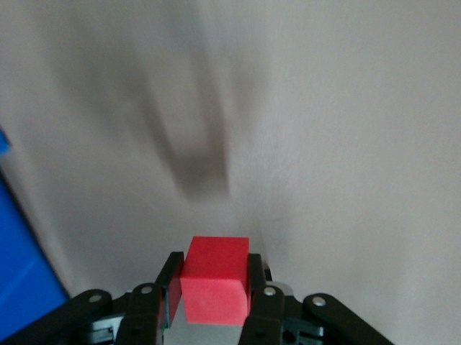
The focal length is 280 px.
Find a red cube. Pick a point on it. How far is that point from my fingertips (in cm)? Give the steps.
Where the fingertips would meet: pixel (215, 280), depth ≈ 16.4 cm
Red cube: pixel (214, 279), depth ≈ 13.3 cm
Forward = object depth − fingertip depth = 13.3 − 16.4 = -3.1 cm
Right of the fingertips ≈ 0.2 cm
Down from the fingertips ≈ -1.2 cm
Distance = √(forward² + right² + down²) = √((-3.1)² + 0.2² + (-1.2)²) = 3.3 cm
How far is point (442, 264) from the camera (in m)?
0.268
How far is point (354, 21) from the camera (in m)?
0.165
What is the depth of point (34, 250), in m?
0.238
